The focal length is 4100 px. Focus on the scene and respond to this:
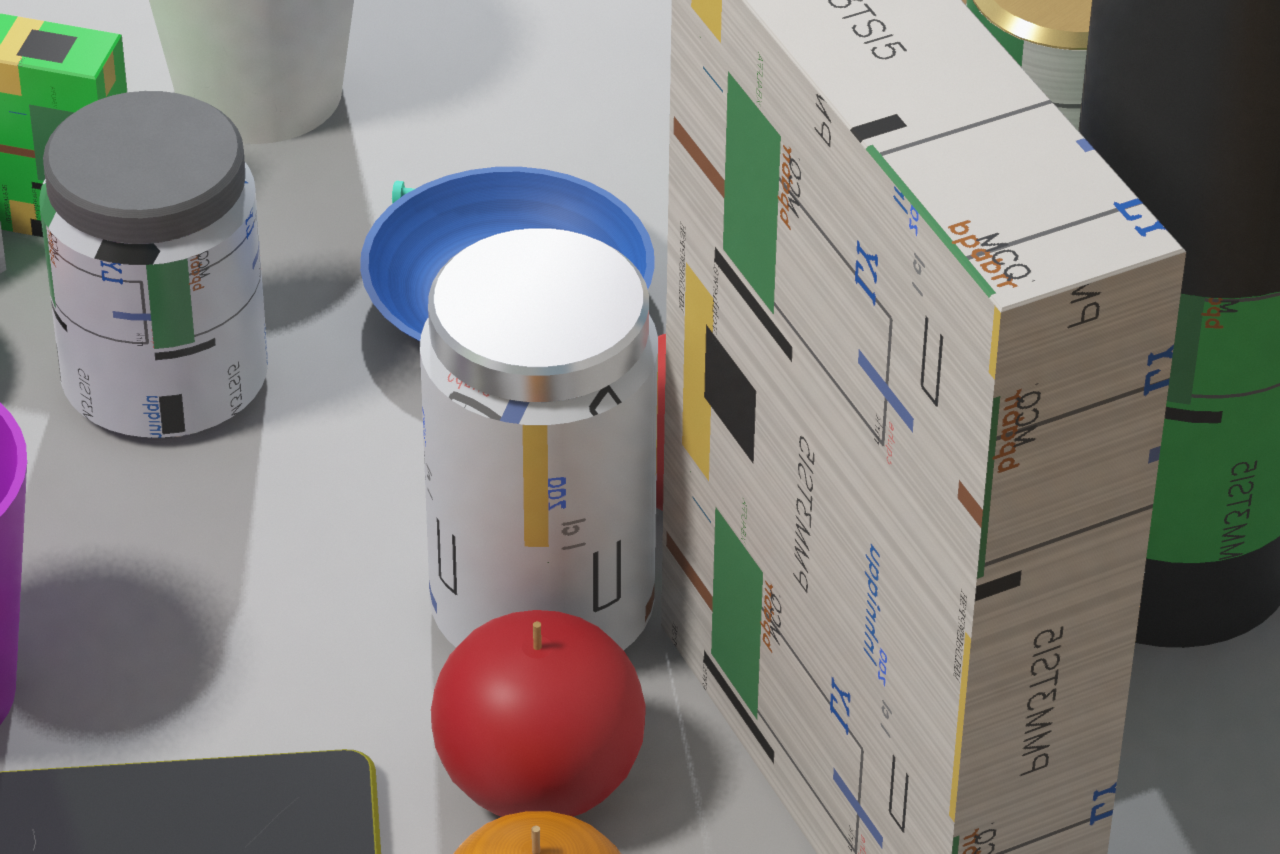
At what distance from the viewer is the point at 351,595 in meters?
1.38

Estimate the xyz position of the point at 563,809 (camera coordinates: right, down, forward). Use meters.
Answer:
(-0.024, 0.120, 1.283)

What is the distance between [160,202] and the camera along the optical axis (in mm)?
1368

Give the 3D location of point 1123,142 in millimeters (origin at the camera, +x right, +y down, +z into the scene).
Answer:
(146, -86, 1241)

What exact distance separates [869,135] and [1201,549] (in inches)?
11.42

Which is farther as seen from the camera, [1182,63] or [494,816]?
[494,816]

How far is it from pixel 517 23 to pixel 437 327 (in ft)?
1.19

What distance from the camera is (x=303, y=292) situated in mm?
1495

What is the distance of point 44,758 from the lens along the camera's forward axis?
1327 mm

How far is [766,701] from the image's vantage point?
1299mm

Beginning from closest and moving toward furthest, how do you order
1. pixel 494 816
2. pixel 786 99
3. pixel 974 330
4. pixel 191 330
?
pixel 974 330 → pixel 786 99 → pixel 494 816 → pixel 191 330

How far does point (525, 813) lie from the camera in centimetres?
124.1

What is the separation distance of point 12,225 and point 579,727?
36.6 centimetres

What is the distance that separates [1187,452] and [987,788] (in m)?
0.17

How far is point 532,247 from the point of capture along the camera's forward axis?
4.269ft

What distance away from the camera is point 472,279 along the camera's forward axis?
4.231 ft

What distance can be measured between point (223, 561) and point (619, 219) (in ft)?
0.69

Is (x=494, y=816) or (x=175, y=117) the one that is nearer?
(x=494, y=816)

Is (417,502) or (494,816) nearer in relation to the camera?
(494,816)

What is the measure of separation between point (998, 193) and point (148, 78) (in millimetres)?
582

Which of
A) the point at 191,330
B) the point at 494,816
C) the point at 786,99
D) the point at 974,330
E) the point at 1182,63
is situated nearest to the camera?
the point at 974,330

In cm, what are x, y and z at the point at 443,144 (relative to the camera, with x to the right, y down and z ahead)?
(-7.5, -10.7, 155.8)

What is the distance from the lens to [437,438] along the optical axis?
4.262 ft
